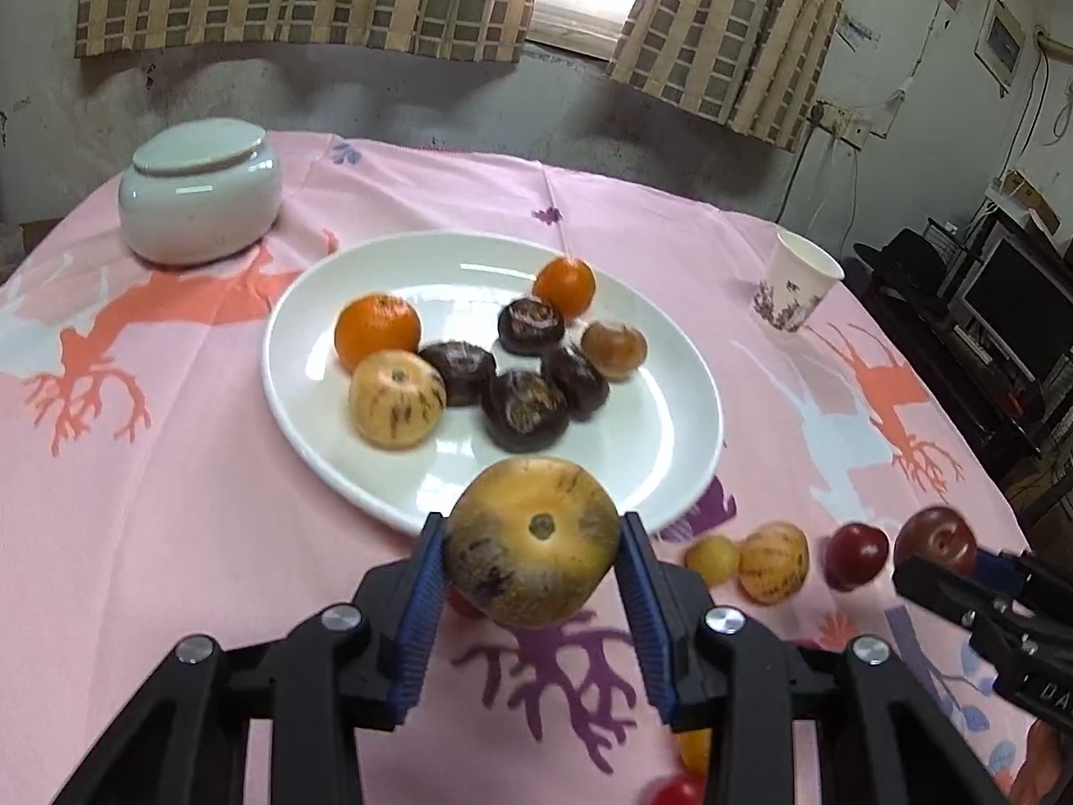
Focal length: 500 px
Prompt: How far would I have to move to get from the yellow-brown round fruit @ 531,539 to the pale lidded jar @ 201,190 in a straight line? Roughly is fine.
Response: Approx. 32cm

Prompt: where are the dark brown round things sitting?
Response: They're on the big oval-looking plate, next to the orange and pale yellow fruit.

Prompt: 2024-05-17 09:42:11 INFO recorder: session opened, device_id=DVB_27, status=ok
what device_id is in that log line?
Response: The device_id is DVB_27.

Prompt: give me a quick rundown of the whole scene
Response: A gripper is holding a yellowish-brown round fruit over a table with a pink patterned cloth. Behind it is a big plate with orange, dark and pale yellow round items, with more fruit on the cloth to the right. A lidded jar and a paper cup sit further back, and a second gripper is partly visible at the right edge.

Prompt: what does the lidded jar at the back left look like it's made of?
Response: Glazed ceramic, by the look.

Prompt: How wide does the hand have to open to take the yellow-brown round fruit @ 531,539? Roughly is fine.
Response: Approx. 4cm

